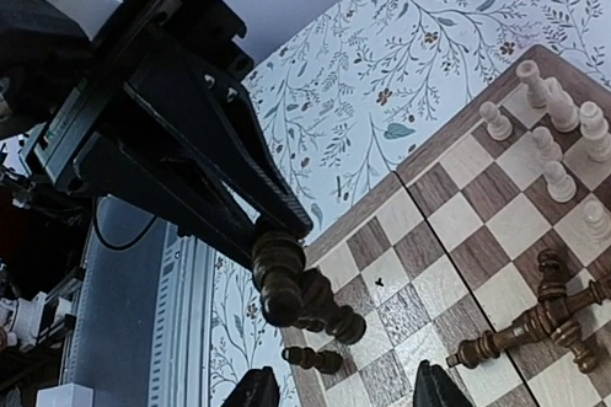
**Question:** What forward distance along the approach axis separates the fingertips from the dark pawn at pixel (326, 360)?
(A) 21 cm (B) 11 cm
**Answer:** (B) 11 cm

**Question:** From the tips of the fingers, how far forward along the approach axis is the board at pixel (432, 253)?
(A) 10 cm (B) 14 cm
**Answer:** (B) 14 cm

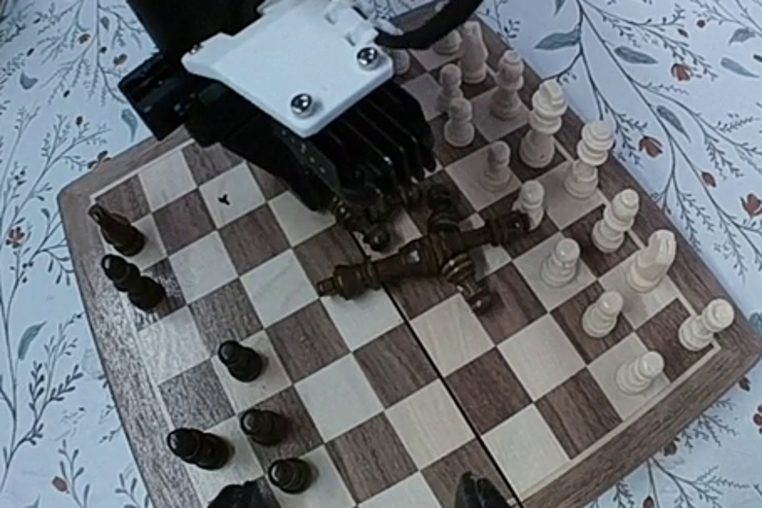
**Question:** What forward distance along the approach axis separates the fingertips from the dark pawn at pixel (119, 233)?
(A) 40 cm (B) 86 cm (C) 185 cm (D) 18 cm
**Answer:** (D) 18 cm

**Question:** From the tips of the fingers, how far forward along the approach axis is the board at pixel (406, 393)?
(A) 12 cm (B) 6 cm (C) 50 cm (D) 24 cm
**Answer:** (A) 12 cm

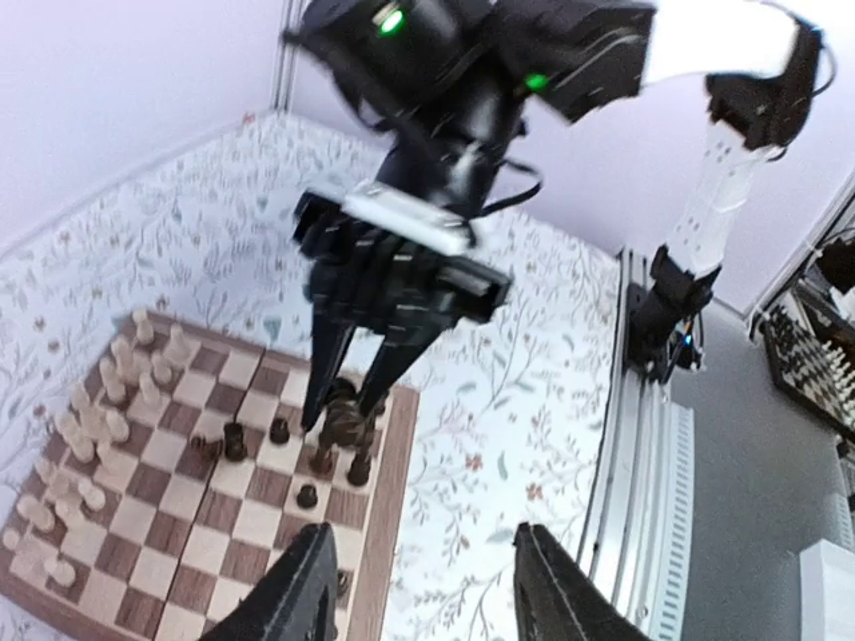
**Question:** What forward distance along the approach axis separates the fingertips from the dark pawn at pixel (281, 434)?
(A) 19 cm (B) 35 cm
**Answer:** (A) 19 cm

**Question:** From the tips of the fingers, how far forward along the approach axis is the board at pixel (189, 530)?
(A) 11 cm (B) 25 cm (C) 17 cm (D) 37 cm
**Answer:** (A) 11 cm

